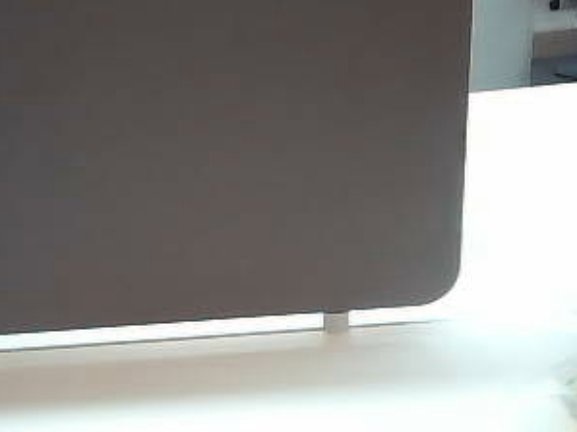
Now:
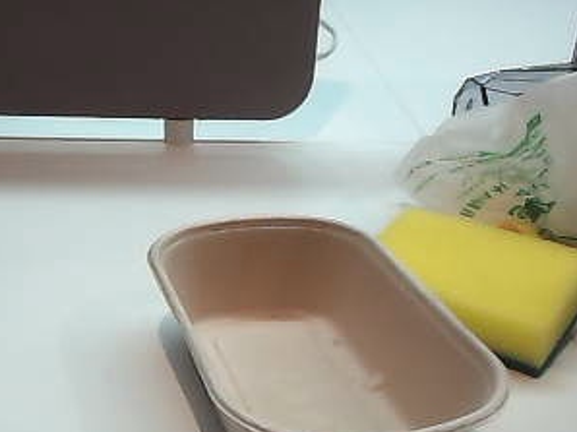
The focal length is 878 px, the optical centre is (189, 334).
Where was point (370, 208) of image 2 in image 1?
[532, 400]
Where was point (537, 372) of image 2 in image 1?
out of view
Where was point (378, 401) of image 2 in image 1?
out of view
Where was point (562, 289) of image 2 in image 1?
out of view
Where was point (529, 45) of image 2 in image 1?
out of view
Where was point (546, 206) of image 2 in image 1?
out of view
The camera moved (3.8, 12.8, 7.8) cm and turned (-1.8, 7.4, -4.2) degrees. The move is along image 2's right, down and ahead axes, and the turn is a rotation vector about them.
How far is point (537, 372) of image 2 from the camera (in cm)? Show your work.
Match in image 1: out of view, so can't triangulate
Depth ~ 41.1 cm
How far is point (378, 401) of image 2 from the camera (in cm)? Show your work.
Match in image 1: out of view, so can't triangulate
Depth ~ 38.6 cm
